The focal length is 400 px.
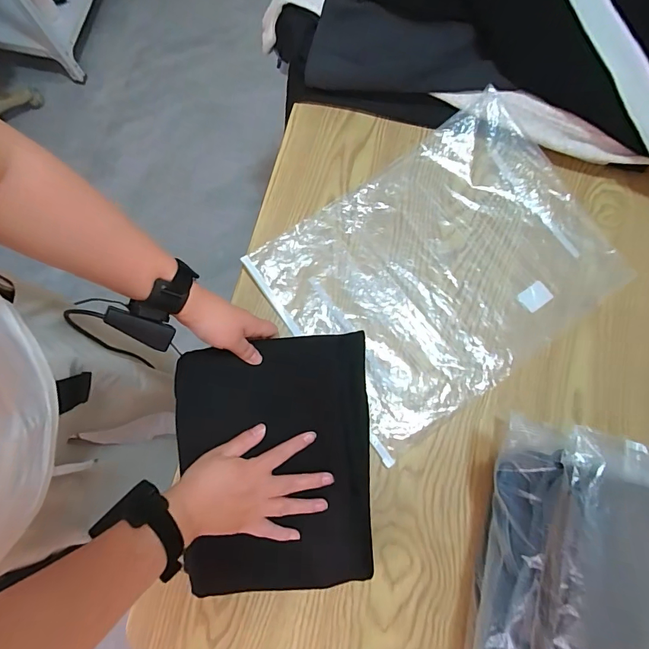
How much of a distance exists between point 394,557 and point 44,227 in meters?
0.481

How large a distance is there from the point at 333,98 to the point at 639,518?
2.036 feet

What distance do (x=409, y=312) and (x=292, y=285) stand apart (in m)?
0.162

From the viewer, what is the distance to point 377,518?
0.475 metres

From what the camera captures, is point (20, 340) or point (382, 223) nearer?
point (20, 340)

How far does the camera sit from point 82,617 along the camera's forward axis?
0.935ft

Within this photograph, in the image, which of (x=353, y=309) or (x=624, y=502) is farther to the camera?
(x=353, y=309)

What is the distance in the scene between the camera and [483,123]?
0.575 metres

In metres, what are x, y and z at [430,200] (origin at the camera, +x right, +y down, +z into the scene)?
(0.153, -0.177, 0.583)

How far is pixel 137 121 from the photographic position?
1517 mm

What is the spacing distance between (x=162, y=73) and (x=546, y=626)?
6.303 ft

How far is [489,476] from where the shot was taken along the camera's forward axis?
498mm

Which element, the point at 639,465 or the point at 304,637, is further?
the point at 304,637

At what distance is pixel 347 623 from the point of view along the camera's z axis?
455mm

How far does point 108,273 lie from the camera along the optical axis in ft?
1.202

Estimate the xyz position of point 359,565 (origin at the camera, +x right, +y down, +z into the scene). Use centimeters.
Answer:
(3.9, 26.6, 44.2)

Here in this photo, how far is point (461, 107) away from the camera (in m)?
0.580

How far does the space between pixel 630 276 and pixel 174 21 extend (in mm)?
1929

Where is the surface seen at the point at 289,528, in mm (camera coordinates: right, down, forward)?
(-39, 227, 447)

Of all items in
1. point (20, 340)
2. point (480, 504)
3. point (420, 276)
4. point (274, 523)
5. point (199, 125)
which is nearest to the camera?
point (20, 340)

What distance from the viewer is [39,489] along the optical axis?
0.348 meters

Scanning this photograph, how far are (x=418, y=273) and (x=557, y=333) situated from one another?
195 millimetres

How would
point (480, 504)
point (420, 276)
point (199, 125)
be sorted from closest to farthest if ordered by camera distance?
point (480, 504) → point (420, 276) → point (199, 125)
